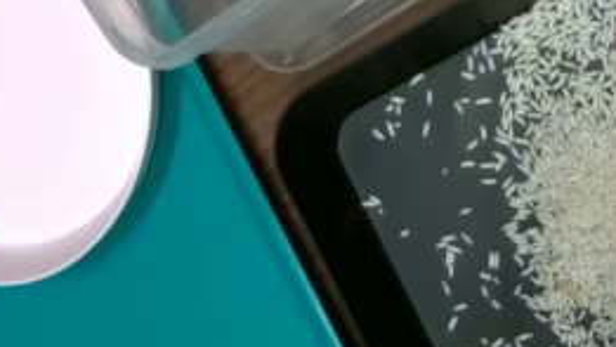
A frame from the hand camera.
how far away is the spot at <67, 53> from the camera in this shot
From where the picture was taken, the spot at <67, 53> is about 36.8 cm away.
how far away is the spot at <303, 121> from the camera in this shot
From where the picture was taken, the spot at <303, 121> is about 33.0 cm away.
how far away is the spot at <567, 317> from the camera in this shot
From where the picture was taken, the spot at <567, 317> is about 29.2 cm away.
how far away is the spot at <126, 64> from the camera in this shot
From where the picture was taken, the spot at <126, 64> is about 35.4 cm away.
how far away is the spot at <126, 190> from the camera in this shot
From where the picture was taken, the spot at <126, 190> is about 35.1 cm away.
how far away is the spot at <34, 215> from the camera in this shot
From where the picture was taken, the spot at <34, 215> is about 38.2 cm away.
